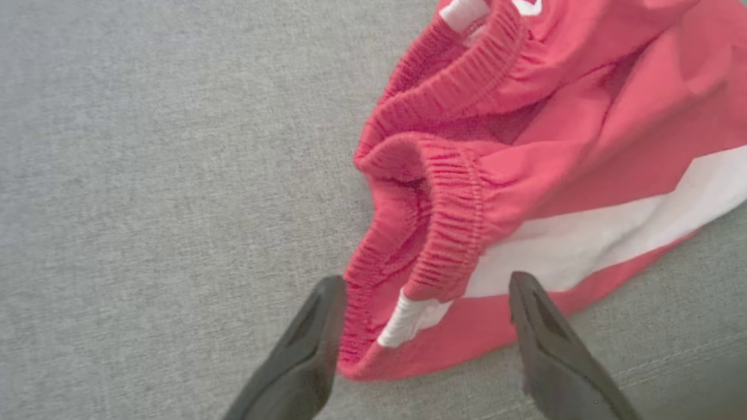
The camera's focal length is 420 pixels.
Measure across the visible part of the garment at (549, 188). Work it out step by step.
Physical size: about 14.1 cm
Edge pixels: (439, 2), (610, 291)
Apparent size = sqrt((610 - 439)^2 + (291 - 2)^2) = 336 px
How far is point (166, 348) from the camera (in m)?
0.152
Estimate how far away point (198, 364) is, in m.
0.152
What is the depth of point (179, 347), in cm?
15.3
